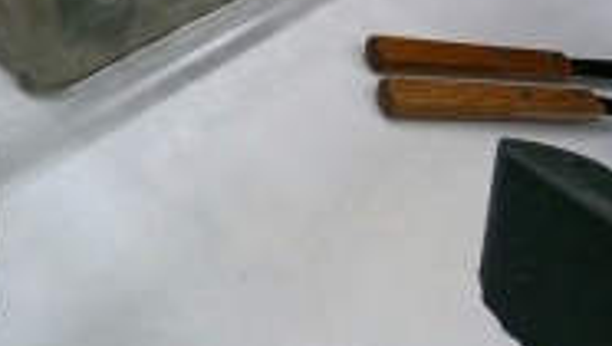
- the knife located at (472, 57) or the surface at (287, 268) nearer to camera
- The surface at (287, 268) sits closer.
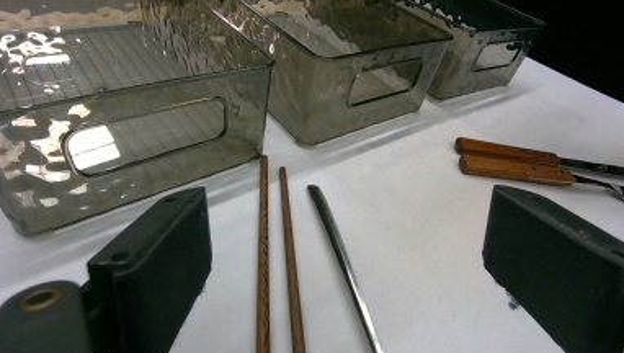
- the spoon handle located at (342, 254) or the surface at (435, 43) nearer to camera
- The spoon handle located at (342, 254) sits closer.
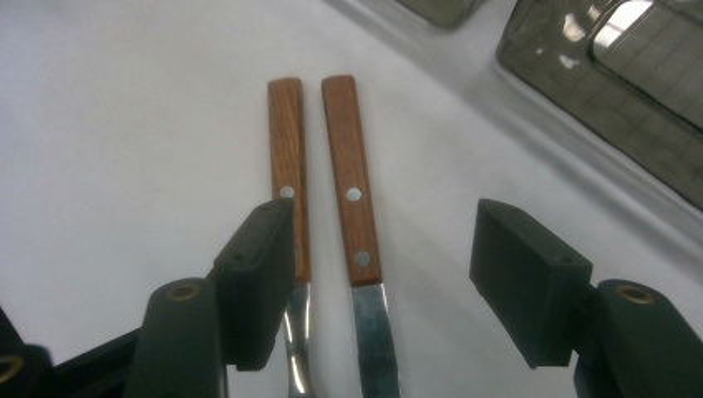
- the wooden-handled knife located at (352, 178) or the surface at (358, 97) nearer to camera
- The wooden-handled knife located at (352, 178) sits closer.
